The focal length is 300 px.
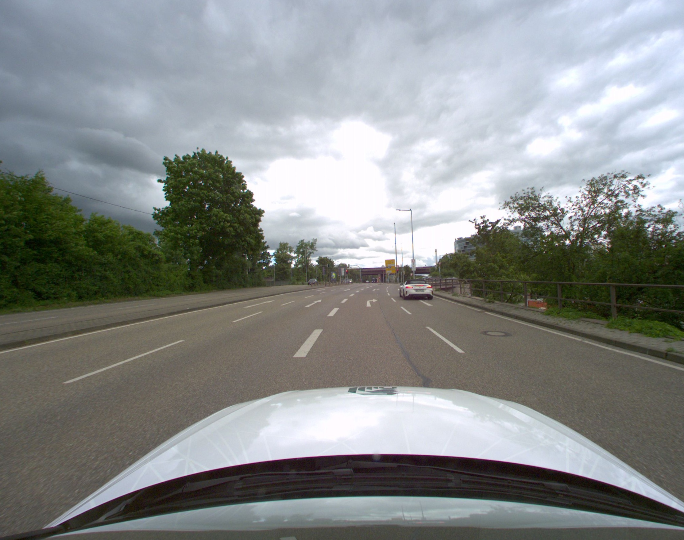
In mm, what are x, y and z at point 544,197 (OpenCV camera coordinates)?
(7952, -2807, 10999)

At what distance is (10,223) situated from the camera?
1683 cm

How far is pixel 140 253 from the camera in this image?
2624 centimetres

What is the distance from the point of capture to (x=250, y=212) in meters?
35.5

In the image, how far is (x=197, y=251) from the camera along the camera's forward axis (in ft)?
106

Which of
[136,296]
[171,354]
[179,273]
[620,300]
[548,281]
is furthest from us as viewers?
[179,273]

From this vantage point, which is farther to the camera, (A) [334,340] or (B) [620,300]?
(B) [620,300]

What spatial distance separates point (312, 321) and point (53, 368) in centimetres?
618

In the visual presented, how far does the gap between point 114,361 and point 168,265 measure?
27515mm

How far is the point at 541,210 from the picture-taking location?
37.0 ft

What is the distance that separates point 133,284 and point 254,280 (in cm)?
2546

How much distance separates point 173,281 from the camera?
2960cm

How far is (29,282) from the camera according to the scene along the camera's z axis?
18.0 m

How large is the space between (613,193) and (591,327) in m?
7.57

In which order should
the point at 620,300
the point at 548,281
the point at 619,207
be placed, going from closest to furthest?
the point at 620,300 < the point at 619,207 < the point at 548,281

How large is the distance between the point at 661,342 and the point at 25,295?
86.3 feet

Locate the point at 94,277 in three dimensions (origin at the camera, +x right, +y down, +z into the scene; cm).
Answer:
(-1623, 51, 2135)

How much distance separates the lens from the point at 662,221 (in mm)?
7071

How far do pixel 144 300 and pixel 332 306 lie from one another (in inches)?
653

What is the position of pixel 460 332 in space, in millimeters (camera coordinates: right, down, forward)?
(3145, 1627, 7556)

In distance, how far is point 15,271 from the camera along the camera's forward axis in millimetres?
16943

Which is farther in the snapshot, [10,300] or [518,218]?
[10,300]

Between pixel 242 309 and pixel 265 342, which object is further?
pixel 242 309
